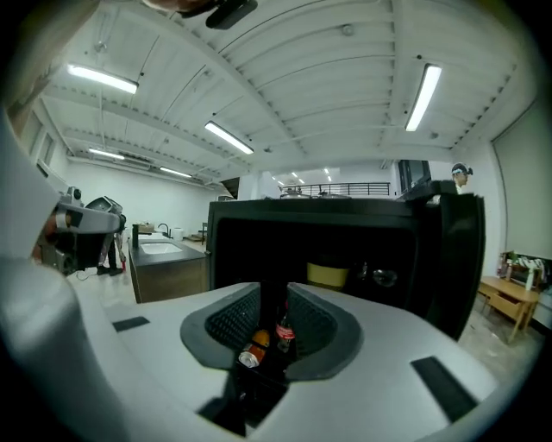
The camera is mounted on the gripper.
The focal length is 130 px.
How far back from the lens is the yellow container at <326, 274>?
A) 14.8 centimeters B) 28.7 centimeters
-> B)
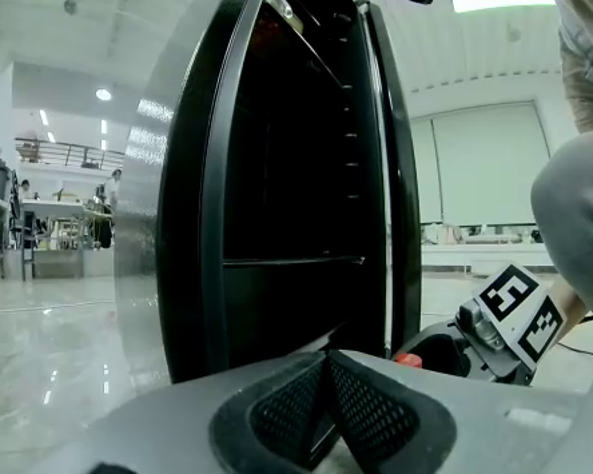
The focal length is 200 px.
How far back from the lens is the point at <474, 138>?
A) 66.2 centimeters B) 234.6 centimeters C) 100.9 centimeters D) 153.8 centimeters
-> B)
